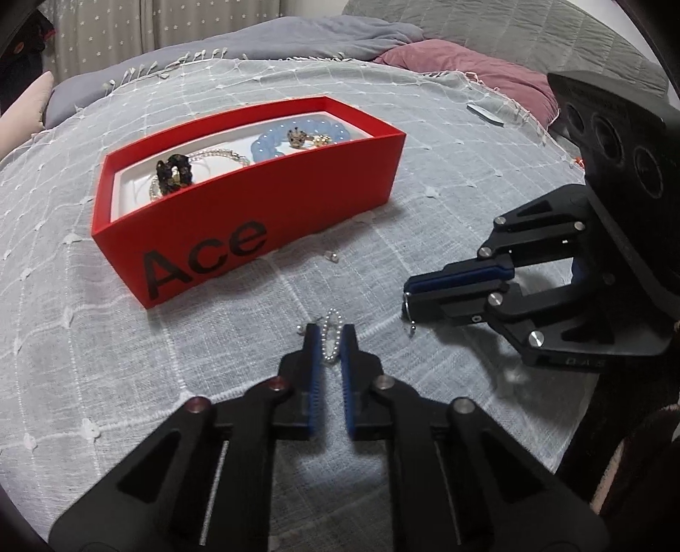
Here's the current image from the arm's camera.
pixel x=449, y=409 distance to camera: 7 cm
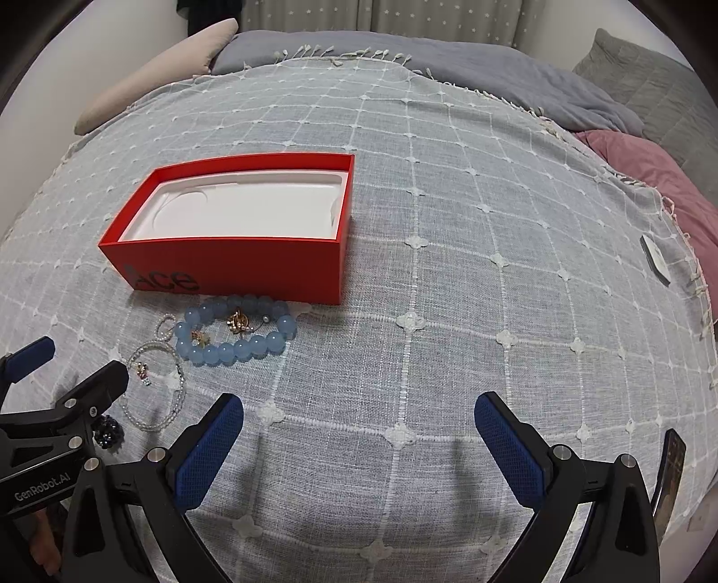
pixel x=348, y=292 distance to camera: 18 cm
